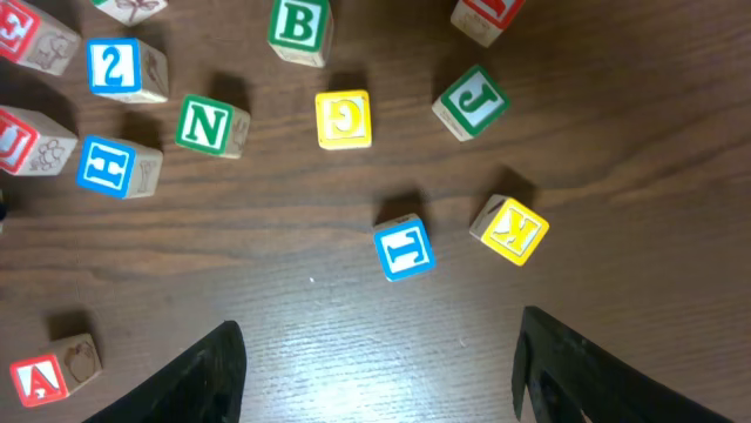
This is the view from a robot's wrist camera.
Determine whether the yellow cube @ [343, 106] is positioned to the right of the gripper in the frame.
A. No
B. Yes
A. No
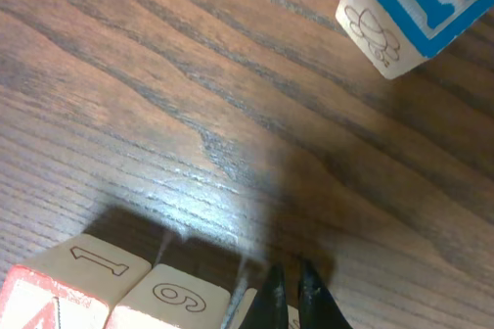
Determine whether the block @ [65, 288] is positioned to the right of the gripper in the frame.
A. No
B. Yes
A. No
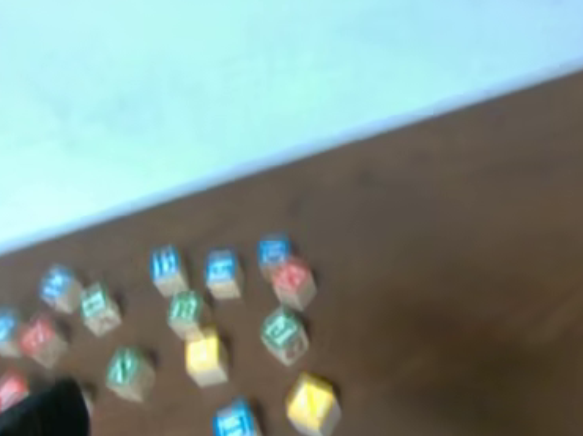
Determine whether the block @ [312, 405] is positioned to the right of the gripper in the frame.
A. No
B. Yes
A. No
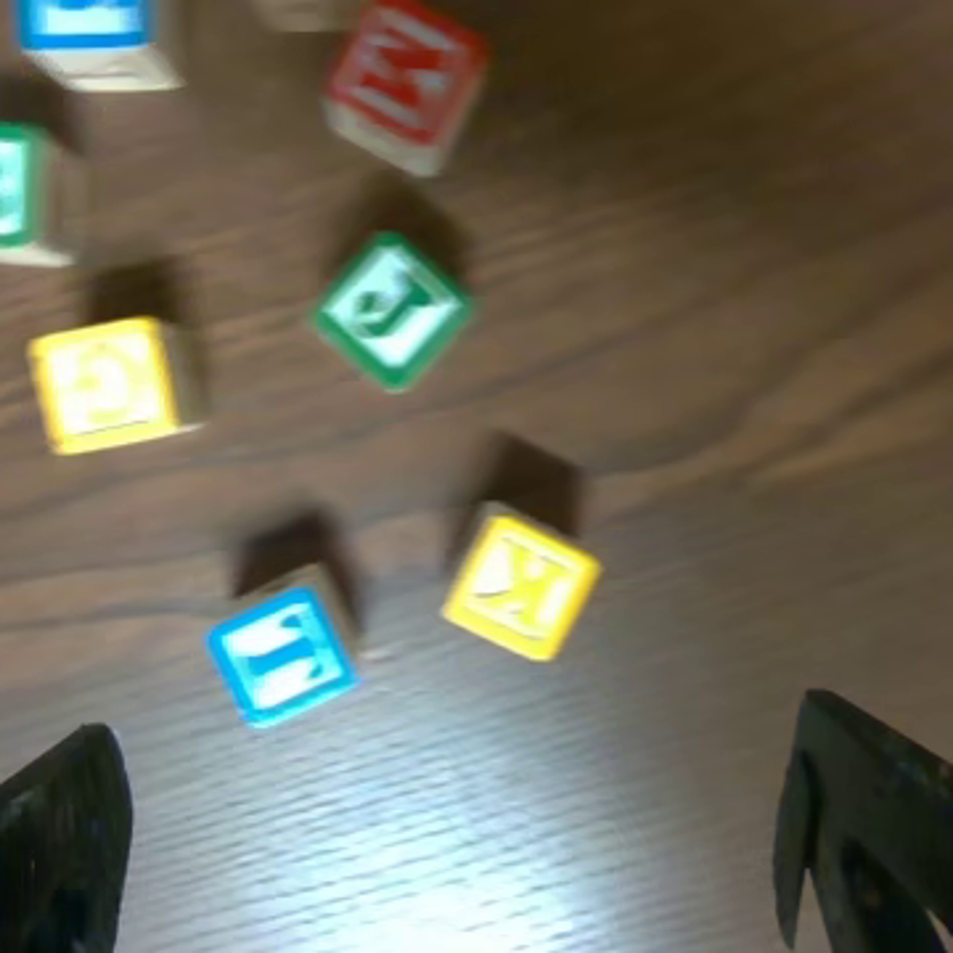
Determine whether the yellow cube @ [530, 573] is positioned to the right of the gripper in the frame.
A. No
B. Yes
B. Yes
